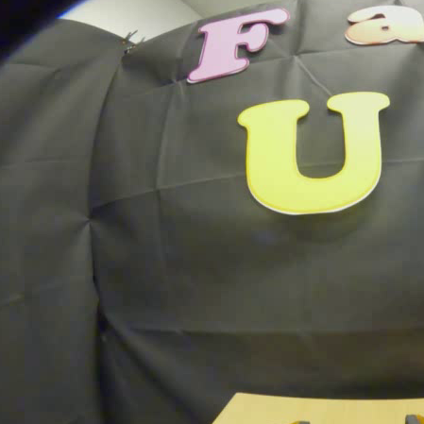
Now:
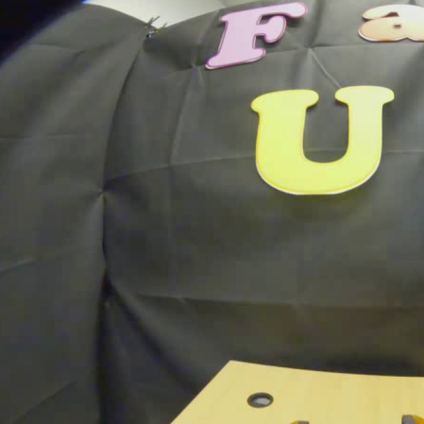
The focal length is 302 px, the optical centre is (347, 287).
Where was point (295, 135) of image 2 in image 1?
[287, 149]
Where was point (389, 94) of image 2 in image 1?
[384, 100]
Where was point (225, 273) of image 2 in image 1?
[224, 302]
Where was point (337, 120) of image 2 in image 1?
[331, 130]
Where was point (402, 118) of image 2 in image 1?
[400, 125]
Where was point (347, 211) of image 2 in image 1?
[349, 229]
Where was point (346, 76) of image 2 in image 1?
[336, 83]
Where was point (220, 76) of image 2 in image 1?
[203, 91]
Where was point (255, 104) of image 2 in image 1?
[242, 118]
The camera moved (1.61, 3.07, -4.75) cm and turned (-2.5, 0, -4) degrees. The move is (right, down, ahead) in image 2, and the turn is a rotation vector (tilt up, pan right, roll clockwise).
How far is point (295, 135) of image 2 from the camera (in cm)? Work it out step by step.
In image 1: (287, 149)
Lens distortion: too large to triangulate
Depth ≈ 63.3 cm
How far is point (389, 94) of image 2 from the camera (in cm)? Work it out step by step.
In image 1: (384, 100)
Lens distortion: too large to triangulate
Depth ≈ 59.4 cm
